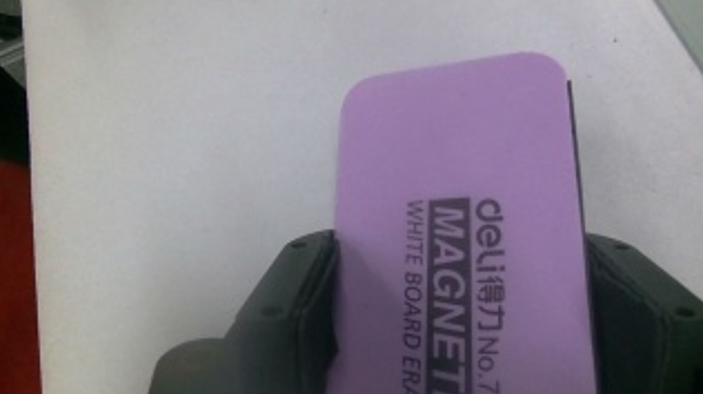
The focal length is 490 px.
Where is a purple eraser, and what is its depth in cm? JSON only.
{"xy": [461, 392], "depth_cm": 7.5}
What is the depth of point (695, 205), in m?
0.121
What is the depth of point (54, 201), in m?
0.151
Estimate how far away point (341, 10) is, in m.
0.157
